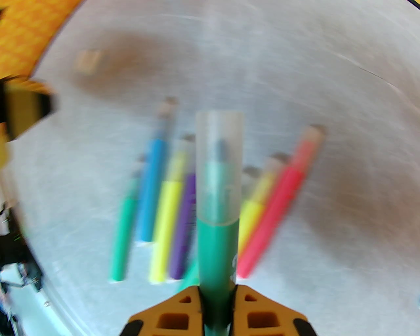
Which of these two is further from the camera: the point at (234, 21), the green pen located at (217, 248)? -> The point at (234, 21)
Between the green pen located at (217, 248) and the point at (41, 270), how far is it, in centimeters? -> 37.4cm
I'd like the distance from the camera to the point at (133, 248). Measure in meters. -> 0.203m
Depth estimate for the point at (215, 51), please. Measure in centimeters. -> 19.4cm
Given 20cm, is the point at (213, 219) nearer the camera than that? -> Yes
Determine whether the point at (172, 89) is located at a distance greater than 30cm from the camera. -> No
